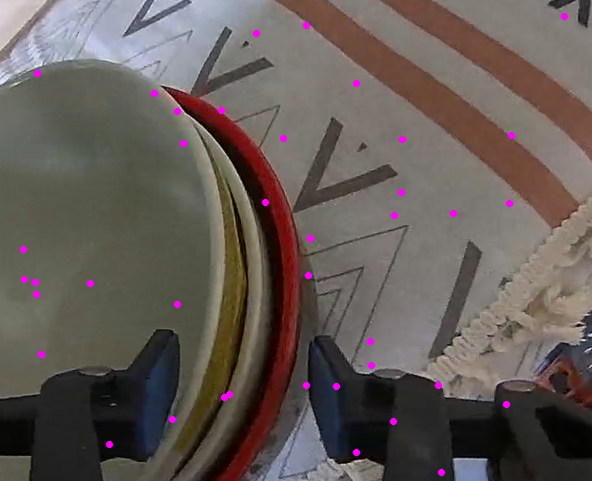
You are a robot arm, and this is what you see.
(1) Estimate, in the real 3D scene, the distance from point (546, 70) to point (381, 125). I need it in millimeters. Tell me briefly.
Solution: Around 76 mm, point to point.
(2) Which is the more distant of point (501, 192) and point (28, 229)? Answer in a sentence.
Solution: Point (501, 192) is further.
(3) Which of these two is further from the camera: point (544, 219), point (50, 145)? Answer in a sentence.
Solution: The farther one is point (544, 219).
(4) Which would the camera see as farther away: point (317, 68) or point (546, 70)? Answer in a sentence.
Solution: Point (317, 68) is more distant.
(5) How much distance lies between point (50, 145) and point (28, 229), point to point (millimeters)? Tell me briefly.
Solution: Straight line: 30 mm.
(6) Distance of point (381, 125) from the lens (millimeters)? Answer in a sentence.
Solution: That's 252 mm.
